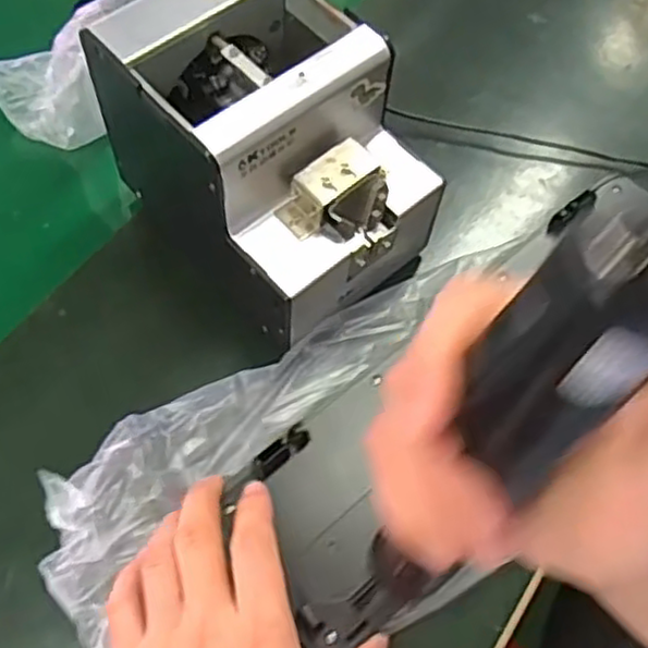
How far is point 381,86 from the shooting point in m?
0.427

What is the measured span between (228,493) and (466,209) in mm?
270

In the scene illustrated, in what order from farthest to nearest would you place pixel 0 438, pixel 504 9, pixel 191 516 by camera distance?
pixel 504 9, pixel 0 438, pixel 191 516

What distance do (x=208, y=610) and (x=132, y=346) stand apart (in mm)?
183

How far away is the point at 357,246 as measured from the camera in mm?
434

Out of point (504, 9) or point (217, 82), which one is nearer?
point (217, 82)

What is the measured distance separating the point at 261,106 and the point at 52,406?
0.218 meters

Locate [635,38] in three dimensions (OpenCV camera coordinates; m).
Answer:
(0.266, -0.245, 0.645)

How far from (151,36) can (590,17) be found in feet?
1.381

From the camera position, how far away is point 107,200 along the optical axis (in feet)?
1.933

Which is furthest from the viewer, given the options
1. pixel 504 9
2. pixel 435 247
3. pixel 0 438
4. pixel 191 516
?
pixel 504 9

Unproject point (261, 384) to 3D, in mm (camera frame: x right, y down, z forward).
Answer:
(-37, 36, 455)

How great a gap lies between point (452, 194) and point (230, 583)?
322mm

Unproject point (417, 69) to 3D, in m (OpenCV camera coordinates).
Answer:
(0.074, -0.203, 0.596)

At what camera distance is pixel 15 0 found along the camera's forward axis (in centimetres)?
118.5

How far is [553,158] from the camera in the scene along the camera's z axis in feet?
1.817

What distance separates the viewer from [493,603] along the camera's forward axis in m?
0.416

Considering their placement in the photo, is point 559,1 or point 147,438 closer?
point 147,438

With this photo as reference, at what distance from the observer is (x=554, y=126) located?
1.876ft

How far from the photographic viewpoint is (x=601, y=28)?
643 mm

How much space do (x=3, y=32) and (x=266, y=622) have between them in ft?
3.768

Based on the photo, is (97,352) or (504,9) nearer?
(97,352)

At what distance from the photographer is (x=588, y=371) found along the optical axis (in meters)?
0.194
